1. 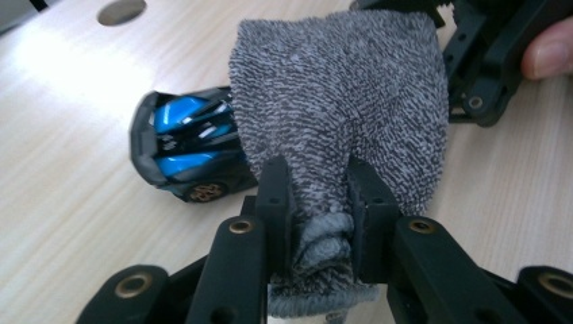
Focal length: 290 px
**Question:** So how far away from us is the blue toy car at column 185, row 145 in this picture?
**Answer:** 16.4 cm

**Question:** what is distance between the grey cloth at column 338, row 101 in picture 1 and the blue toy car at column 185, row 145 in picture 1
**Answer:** 9.6 cm

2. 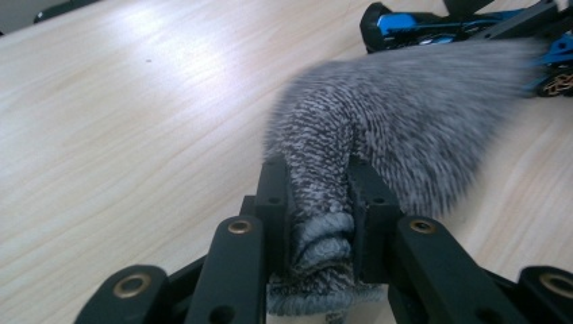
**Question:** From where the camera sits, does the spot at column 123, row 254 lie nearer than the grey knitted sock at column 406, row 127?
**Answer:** no

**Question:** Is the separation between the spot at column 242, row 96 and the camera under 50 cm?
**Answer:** yes

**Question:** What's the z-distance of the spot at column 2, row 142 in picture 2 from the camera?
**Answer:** 19.0 cm

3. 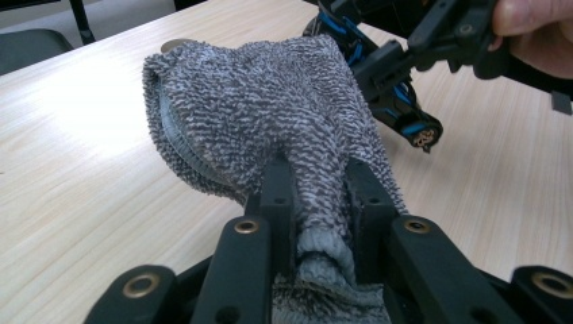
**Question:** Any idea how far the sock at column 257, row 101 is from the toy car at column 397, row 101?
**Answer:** 14.0 cm

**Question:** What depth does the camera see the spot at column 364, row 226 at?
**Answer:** 7.8 cm

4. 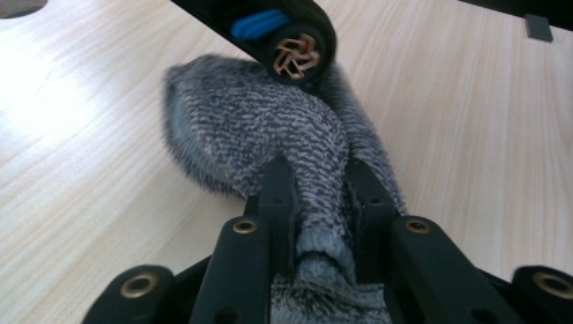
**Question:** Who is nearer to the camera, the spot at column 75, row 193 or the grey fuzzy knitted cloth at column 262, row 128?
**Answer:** the grey fuzzy knitted cloth at column 262, row 128

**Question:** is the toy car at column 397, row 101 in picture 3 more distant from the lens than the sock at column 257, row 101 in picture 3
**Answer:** yes

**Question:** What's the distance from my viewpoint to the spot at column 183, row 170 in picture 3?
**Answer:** 12.7 cm

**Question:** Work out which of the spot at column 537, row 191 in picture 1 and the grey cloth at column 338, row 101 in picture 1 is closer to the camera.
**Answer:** the grey cloth at column 338, row 101 in picture 1

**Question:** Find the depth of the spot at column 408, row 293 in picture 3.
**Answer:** 6.7 cm

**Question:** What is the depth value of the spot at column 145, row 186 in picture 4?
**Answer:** 16.1 cm

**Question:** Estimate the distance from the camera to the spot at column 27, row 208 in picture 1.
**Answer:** 18.3 cm

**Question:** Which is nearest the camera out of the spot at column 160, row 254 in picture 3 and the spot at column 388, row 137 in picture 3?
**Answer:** the spot at column 160, row 254 in picture 3

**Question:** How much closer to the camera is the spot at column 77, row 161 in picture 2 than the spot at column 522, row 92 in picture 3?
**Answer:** 20.4 cm

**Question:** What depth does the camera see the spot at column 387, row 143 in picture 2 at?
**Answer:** 10.2 cm

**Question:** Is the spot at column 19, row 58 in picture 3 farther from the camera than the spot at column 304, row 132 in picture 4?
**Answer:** yes

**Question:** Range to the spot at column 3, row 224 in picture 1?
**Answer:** 17.8 cm

